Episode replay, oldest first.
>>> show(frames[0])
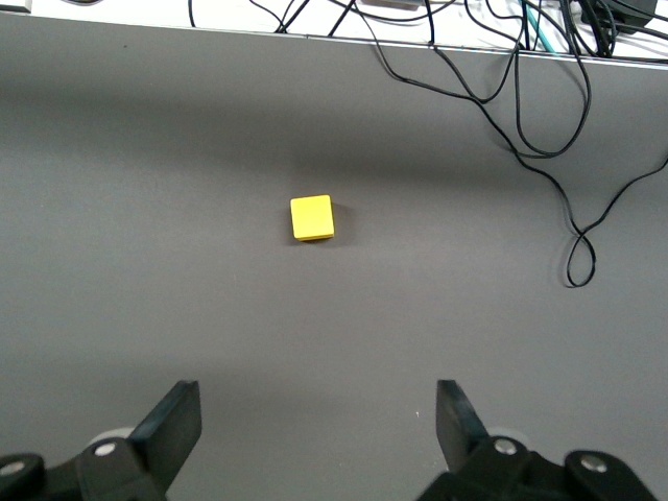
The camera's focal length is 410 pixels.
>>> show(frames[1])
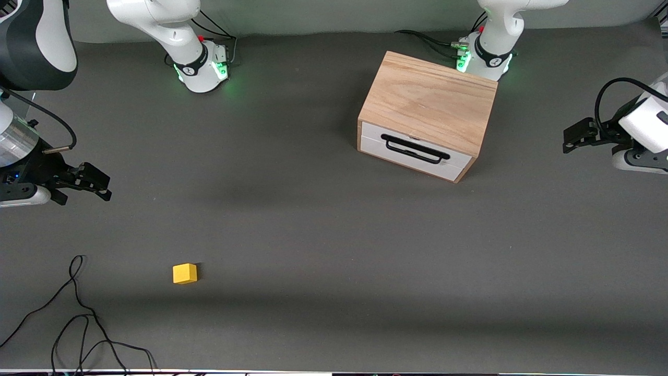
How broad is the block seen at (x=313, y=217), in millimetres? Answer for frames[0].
54 millimetres

